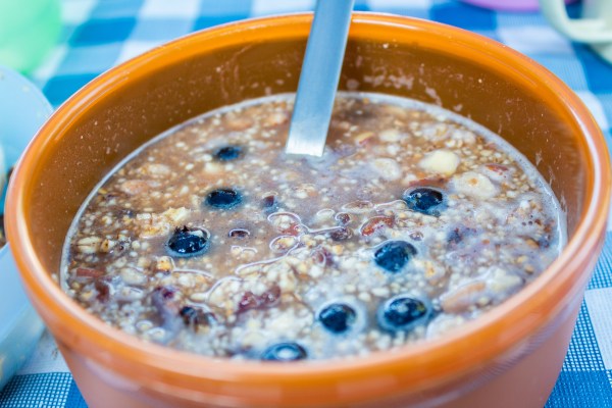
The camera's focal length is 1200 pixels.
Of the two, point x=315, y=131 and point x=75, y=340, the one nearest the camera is point x=75, y=340.
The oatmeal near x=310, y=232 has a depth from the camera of 28 centimetres.
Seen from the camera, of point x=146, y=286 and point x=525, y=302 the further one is point x=146, y=286.
